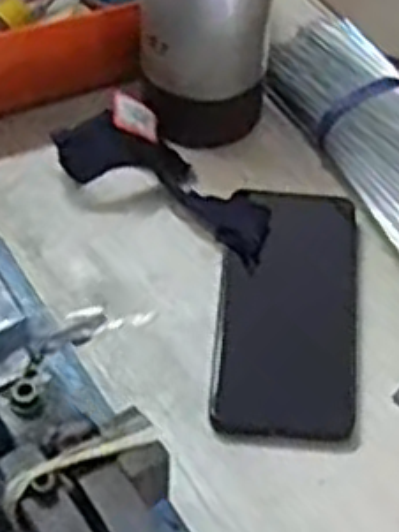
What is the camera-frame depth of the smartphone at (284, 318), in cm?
60.3
